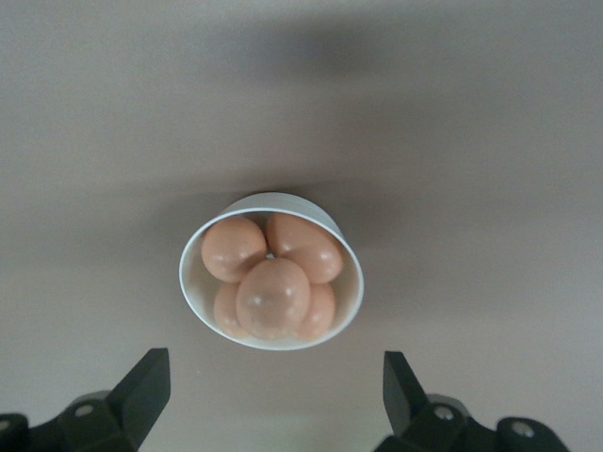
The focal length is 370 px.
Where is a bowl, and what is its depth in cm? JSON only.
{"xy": [200, 286], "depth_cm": 25.5}
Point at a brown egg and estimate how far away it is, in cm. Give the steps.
Location: (273, 298)
Endpoints: (273, 259), (273, 338)
Size in pixels = 338 - 259 = 79 px
True size ≈ 4.8 cm
Depth = focal length × true size / size in pixels = 370 × 4.8 / 79 = 22.5 cm
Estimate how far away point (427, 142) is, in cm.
23.2
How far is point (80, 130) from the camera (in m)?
0.24
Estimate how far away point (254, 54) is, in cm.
20.8
